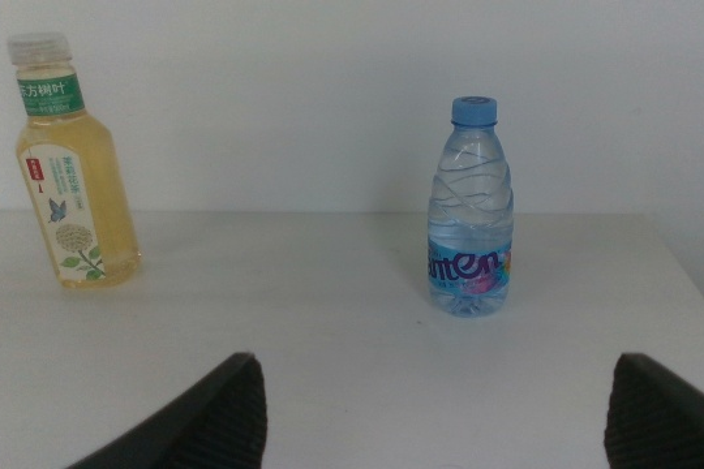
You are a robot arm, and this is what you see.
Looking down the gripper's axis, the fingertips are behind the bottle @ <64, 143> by 35.0 centimetres.
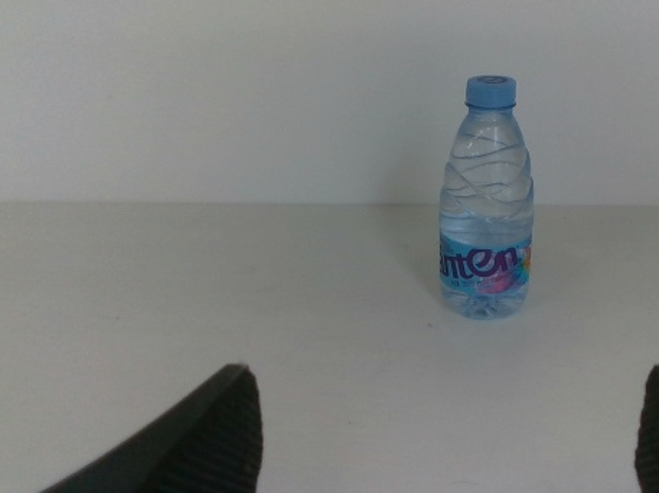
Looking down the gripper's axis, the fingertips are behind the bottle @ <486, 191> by 30.7 centimetres.
